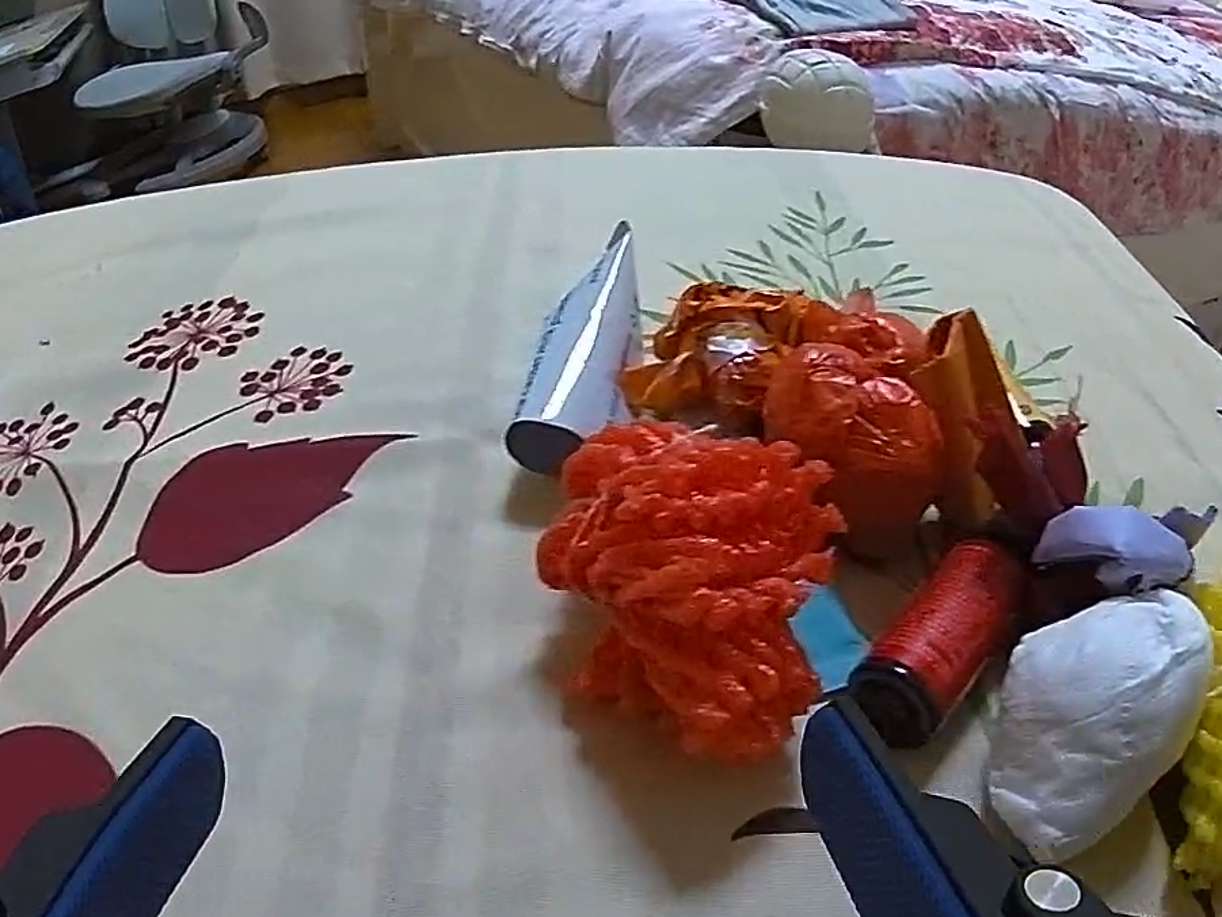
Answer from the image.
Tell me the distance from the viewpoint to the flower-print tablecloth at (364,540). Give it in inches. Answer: 8.6 inches
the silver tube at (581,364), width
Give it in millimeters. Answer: 25 millimeters
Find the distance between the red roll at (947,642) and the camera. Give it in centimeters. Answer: 15.3 centimeters
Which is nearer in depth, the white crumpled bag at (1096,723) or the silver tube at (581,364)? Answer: the white crumpled bag
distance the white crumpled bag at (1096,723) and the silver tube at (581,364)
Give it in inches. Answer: 6.1 inches
